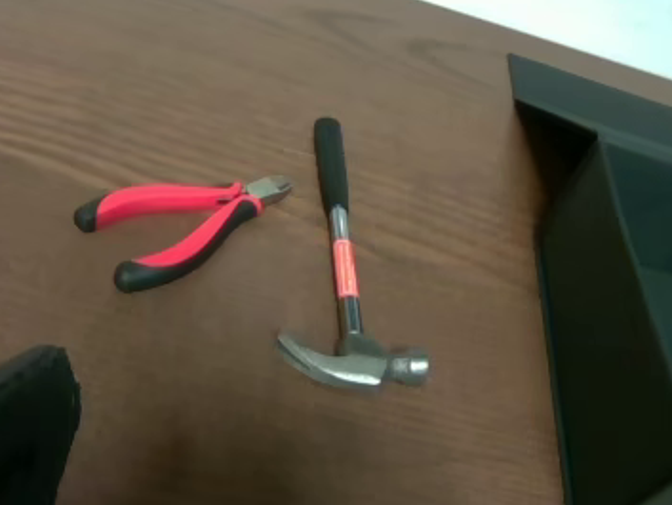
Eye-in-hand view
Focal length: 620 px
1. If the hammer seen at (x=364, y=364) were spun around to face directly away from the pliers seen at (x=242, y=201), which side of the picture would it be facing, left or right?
Right
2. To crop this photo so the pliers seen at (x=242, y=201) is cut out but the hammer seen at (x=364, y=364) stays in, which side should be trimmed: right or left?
Left
